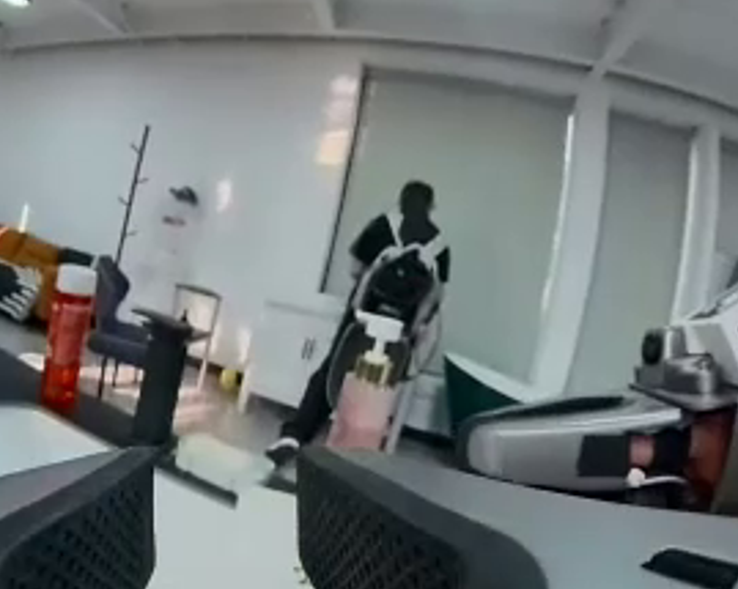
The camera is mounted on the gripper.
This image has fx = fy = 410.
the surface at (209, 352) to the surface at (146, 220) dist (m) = 1.23
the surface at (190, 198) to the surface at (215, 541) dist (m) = 3.03
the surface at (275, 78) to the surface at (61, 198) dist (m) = 2.31
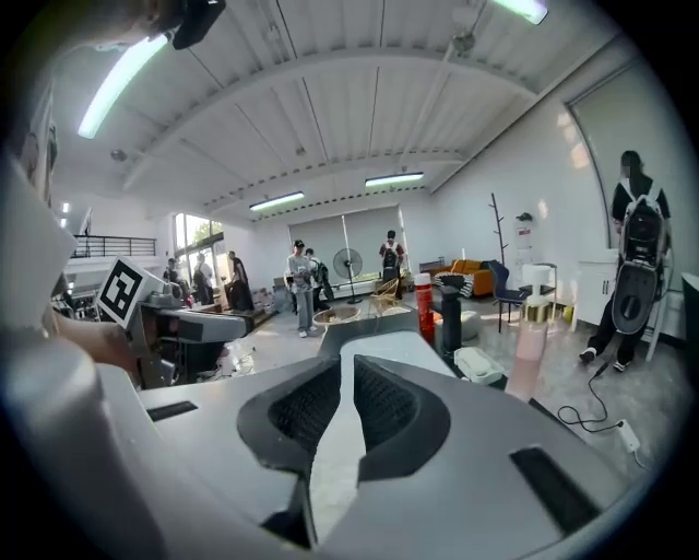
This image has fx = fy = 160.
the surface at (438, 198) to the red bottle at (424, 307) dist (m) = 4.85
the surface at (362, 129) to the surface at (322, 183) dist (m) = 1.69
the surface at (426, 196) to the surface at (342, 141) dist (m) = 3.33
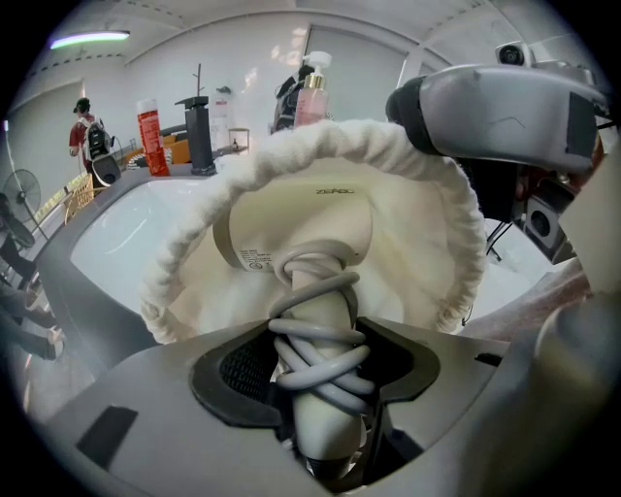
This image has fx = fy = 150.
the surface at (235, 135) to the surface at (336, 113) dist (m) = 1.74
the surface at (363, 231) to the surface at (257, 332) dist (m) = 0.09
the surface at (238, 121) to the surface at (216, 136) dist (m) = 0.47
